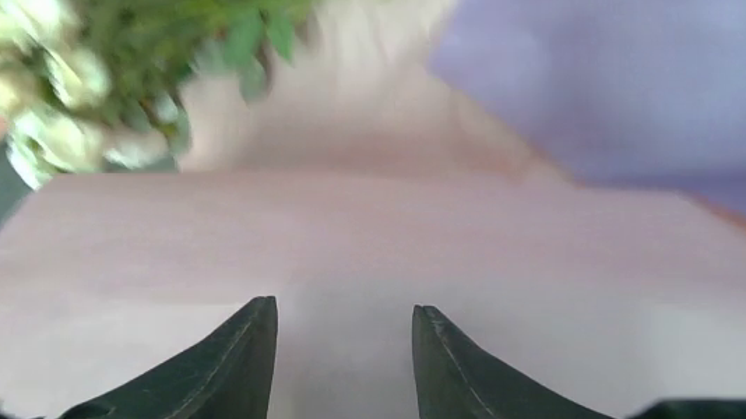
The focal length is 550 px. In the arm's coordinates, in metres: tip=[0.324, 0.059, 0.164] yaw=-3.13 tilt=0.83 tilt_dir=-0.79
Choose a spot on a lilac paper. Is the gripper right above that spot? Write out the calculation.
Lilac paper: at (627, 37)
Going straight down, the gripper lands at: (425, 267)
Offset right in the image ≈ 0.028 m
Offset up in the image ≈ 0.077 m
Image right, in the arm's axes = (cos(yaw), sin(yaw)) = (cos(-3.13), sin(-3.13)) = (-1.000, -0.012)
Image up, in the arm's axes = (-sin(yaw), cos(yaw)) = (0.012, -1.000)
Move = offset right · image right + offset up · image up = 0.028 · (-1.000, -0.012) + 0.077 · (0.012, -1.000) = (-0.027, -0.077) m
Target = tip + move = (0.324, 0.059) + (-0.027, -0.077) = (0.297, -0.018) m
Distance to move = √((-0.027)² + (-0.077)²) = 0.082 m
Lined up (within 0.02 m)? 0.082 ≥ 0.02, so no
